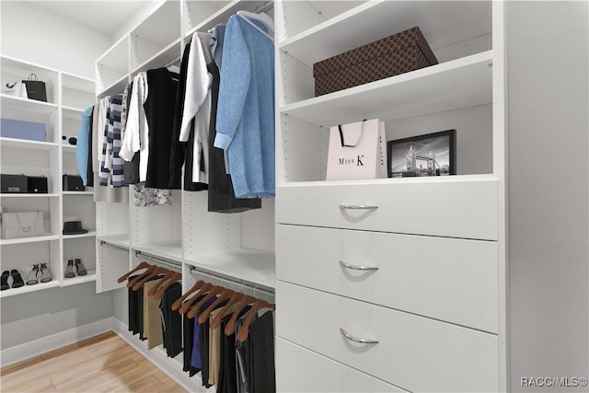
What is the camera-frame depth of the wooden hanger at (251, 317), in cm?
130.1
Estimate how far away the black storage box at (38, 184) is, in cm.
230.3
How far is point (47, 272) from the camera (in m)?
2.443
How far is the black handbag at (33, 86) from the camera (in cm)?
233.6
